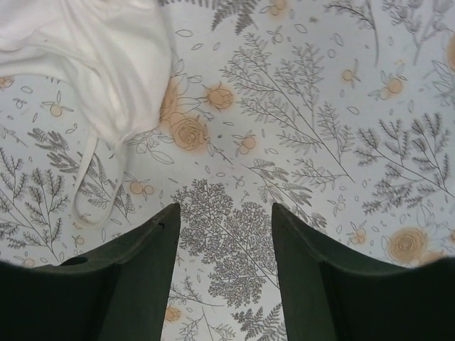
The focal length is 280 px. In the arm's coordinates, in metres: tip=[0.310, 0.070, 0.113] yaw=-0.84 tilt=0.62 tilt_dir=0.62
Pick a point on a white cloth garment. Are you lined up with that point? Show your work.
White cloth garment: at (104, 46)
Spot straight below the gripper: (218, 167)
Error right in the picture: about -0.085 m
Error up in the picture: about 0.096 m
Picture right, in the arm's axes = (cos(yaw), sin(yaw)) = (cos(-0.84), sin(-0.84)) = (0.667, -0.745)
Picture up, in the arm's axes = (-sin(yaw), cos(yaw)) = (0.745, 0.667)
Move = error right * picture right + error up * picture up = -0.085 * (0.667, -0.745) + 0.096 * (0.745, 0.667) = (0.015, 0.127) m
New position = tip + move = (0.310, 0.070) + (0.015, 0.127) = (0.325, 0.197) m
Length of the move = sqrt(0.015^2 + 0.127^2) = 0.128 m
Lined up (within 0.02 m)? 0.128 >= 0.02, so no
